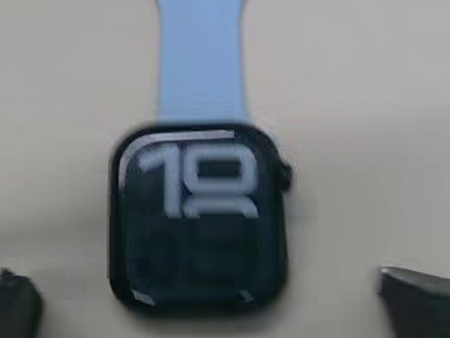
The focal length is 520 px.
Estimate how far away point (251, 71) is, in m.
0.120
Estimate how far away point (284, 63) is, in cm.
12.1
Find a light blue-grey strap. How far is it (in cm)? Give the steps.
Position in the image: (200, 72)
Edge pixels: (161, 21), (240, 21)
Span in the image = 240 - 161 = 79 px
True span ≈ 1.9 cm
Depth = focal length · true span / span in the image = 520 · 1.9 / 79 = 12.5 cm
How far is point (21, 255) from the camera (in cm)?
10.3
